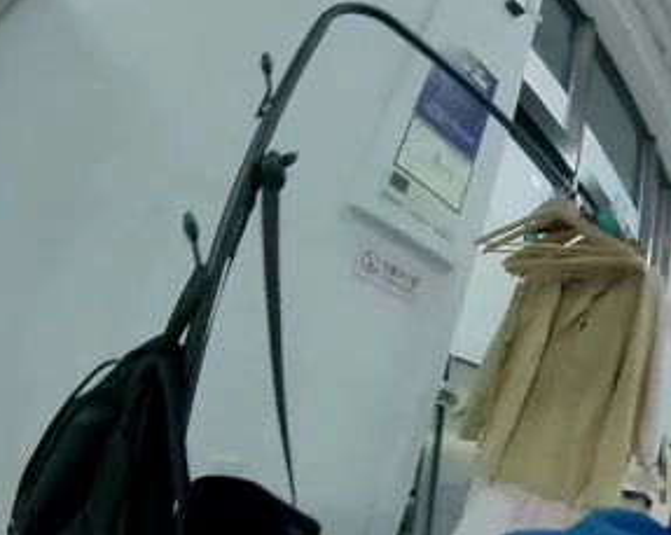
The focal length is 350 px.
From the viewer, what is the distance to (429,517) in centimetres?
116.7

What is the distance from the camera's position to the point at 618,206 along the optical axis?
2.454 m

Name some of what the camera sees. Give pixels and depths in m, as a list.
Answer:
- hanging black backpack [104,489]: 0.322 m

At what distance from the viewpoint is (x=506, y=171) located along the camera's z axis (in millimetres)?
1982

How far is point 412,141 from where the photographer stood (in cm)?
116.0

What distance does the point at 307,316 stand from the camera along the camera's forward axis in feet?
3.208

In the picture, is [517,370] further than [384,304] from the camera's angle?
No

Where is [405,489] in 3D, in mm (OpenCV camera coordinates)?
(220, 746, 1014)

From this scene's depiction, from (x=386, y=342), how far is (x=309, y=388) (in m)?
0.284

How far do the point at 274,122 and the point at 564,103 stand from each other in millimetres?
2745

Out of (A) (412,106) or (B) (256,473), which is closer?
(B) (256,473)

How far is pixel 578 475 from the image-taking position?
55.3 centimetres

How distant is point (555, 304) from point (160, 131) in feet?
3.705

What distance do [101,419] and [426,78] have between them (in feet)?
4.351

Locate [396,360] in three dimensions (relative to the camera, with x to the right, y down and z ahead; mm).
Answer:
(188, 290, 1073)

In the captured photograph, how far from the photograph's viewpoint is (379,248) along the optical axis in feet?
3.611

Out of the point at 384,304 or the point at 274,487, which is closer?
the point at 274,487

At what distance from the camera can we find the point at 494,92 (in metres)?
1.371
